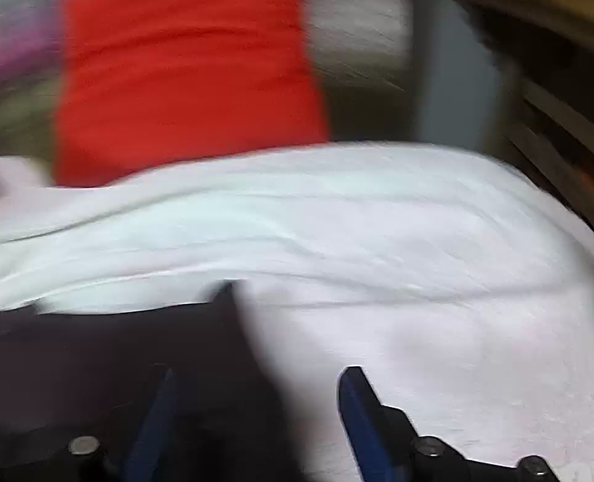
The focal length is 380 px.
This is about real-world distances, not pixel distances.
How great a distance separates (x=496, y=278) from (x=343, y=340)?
0.151m

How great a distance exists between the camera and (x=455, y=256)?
0.314 meters

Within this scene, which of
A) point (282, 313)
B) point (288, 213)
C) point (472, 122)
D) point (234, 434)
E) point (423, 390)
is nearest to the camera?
point (234, 434)

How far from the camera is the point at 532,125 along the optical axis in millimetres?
659

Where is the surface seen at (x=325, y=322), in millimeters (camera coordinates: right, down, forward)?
(21, 58, 264)

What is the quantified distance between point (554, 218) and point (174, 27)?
1.877 ft

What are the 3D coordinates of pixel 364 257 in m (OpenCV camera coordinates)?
(0.057, 0.014, 0.316)

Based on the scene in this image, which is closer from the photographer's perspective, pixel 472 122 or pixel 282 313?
pixel 282 313

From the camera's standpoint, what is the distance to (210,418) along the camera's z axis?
184 mm

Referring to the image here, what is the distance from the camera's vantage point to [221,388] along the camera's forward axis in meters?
0.200

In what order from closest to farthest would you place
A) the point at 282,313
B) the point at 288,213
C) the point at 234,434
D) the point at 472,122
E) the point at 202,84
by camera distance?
1. the point at 234,434
2. the point at 282,313
3. the point at 288,213
4. the point at 202,84
5. the point at 472,122

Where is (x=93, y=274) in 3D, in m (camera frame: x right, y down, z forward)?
(-0.188, 0.029, 0.314)

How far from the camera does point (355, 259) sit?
315 mm

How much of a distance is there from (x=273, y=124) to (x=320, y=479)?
1.460ft

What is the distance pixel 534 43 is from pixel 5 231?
934 mm

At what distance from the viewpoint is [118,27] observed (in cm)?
49.1

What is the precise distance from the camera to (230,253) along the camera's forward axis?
12.96 inches

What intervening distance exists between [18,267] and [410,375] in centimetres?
40.1

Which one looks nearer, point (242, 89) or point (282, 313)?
point (282, 313)

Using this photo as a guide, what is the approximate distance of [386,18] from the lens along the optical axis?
58.7 centimetres

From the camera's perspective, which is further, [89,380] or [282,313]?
[282,313]

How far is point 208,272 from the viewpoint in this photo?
0.310 metres

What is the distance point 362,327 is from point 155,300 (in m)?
0.164
